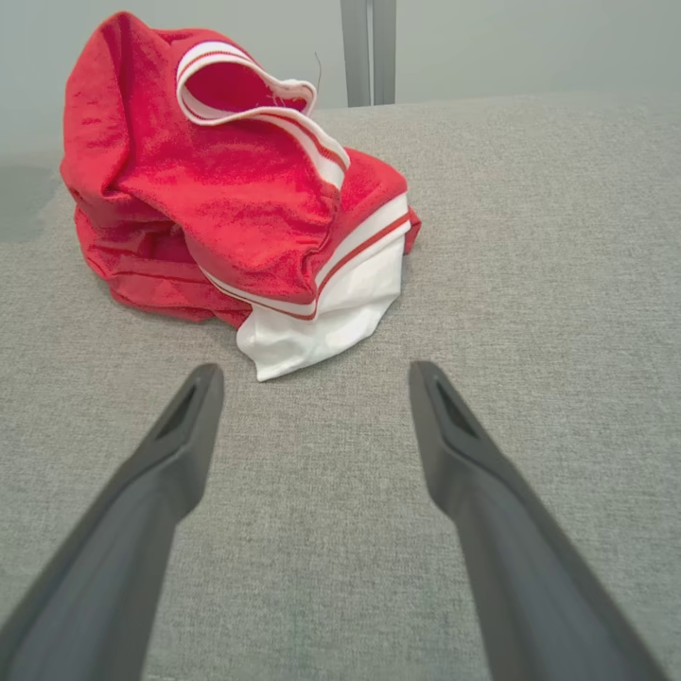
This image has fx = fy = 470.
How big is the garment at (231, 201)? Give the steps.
True size ~ 18.4 cm
Endpoints: (65, 109), (397, 294)
Size in pixels = sqrt((397 - 65)**2 + (294 - 109)**2) = 380 px
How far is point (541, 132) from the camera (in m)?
0.358
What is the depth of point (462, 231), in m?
0.280
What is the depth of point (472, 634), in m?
0.164
